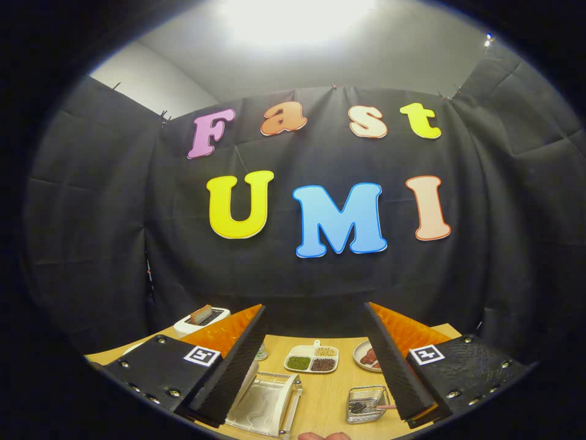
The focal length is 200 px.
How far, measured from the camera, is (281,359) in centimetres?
48.5

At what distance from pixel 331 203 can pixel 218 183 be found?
0.511 m

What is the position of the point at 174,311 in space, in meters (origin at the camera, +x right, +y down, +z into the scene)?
(-0.642, 0.527, 0.807)

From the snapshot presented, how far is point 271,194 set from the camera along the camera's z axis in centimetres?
80.3

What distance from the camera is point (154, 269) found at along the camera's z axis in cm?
85.3

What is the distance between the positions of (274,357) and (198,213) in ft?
2.426

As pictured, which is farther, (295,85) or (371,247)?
(295,85)

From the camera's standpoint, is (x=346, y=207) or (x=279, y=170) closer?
(x=346, y=207)

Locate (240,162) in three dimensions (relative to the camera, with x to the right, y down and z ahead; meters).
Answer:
(-0.241, -0.298, 0.852)

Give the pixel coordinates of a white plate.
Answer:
(264,406)

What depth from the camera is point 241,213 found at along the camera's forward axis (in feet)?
2.672

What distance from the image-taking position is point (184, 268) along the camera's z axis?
825 mm

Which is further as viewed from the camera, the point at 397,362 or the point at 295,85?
the point at 295,85

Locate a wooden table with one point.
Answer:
(322,397)

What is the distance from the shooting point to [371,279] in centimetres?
68.3

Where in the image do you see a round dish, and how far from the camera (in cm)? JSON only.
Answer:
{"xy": [366, 356], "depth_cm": 43.4}

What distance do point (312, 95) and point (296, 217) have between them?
2.445 ft

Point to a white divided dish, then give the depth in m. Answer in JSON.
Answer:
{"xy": [311, 359], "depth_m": 0.461}

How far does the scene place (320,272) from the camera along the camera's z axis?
0.722 meters

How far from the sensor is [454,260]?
612 mm

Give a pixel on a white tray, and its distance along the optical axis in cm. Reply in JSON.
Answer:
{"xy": [202, 318], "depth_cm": 50.3}

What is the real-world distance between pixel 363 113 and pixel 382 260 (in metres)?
0.770
